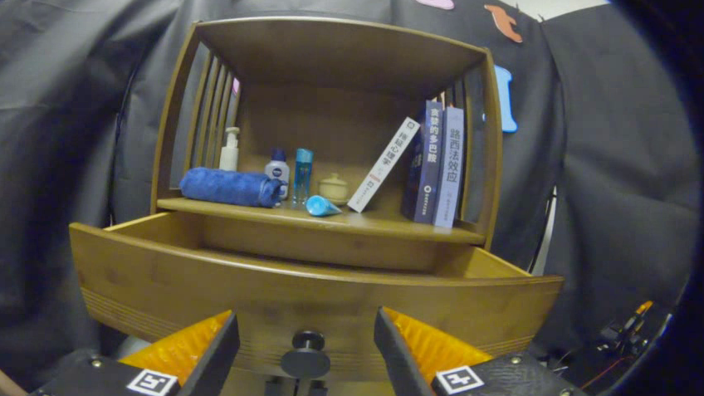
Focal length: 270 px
> At which pixel can you see a knob, and how far away, in metres?
(306, 354), 0.142 m
